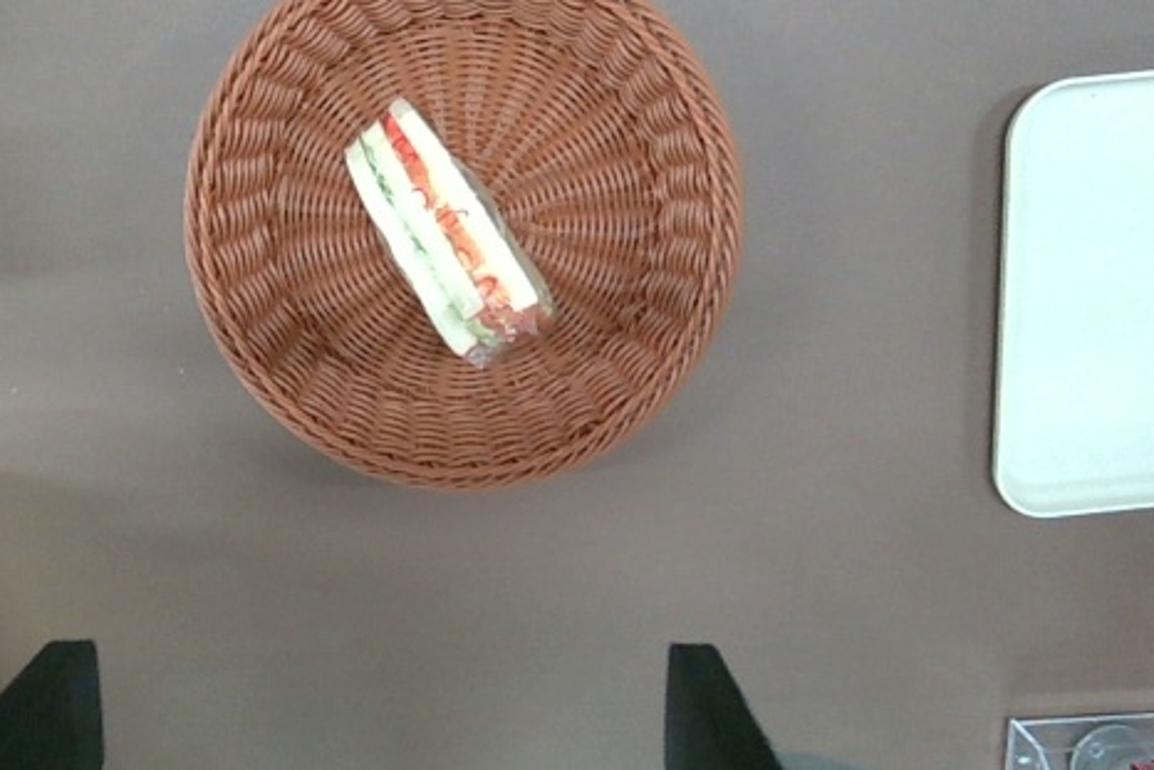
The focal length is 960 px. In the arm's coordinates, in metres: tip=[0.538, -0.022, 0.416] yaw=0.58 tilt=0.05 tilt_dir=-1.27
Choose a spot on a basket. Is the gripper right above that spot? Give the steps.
Basket: pixel (550, 77)
Going straight down, the gripper lands at: (440, 330)
Offset right in the image ≈ 0.059 m
Offset up in the image ≈ 0.119 m
Image right, in the arm's axes = (cos(yaw), sin(yaw)) = (cos(0.58), sin(0.58)) = (0.836, 0.548)
Image up, in the arm's axes = (-sin(yaw), cos(yaw)) = (-0.548, 0.836)
Move = offset right × image right + offset up × image up = 0.059 × (0.836, 0.548) + 0.119 × (-0.548, 0.836) = (-0.016, 0.132) m
New position = tip + move = (0.538, -0.022) + (-0.016, 0.132) = (0.522, 0.110) m
Length of the move = √((-0.016)² + 0.132²) = 0.133 m
Lined up (within 0.02 m)? 0.133 ≥ 0.02, so no
